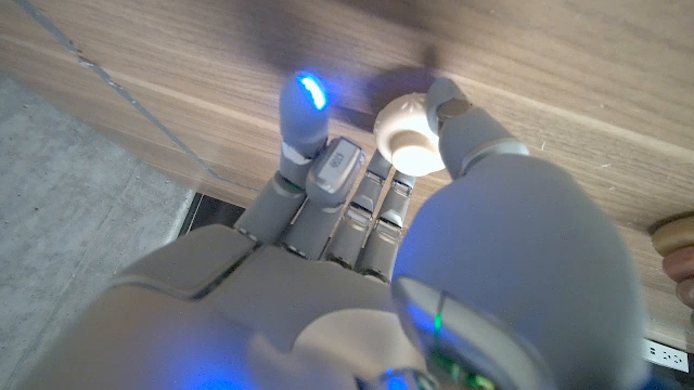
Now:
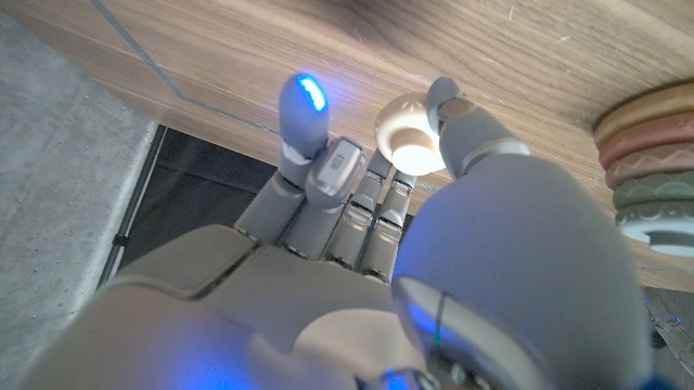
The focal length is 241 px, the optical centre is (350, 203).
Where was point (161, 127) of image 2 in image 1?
[197, 194]
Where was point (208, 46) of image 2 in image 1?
[245, 149]
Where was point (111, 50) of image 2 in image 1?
[162, 147]
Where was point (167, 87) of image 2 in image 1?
[206, 171]
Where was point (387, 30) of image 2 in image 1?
hidden
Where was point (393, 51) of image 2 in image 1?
hidden
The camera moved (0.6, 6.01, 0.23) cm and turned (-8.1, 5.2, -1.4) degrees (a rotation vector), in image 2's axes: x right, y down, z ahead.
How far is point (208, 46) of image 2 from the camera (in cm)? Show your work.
In image 1: (245, 149)
Lens distortion: small, but non-square pixels can throw off triangulation
Estimated depth ≈ 28.0 cm
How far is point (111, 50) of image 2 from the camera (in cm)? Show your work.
In image 1: (162, 147)
Lens distortion: small, but non-square pixels can throw off triangulation
Estimated depth ≈ 35.9 cm
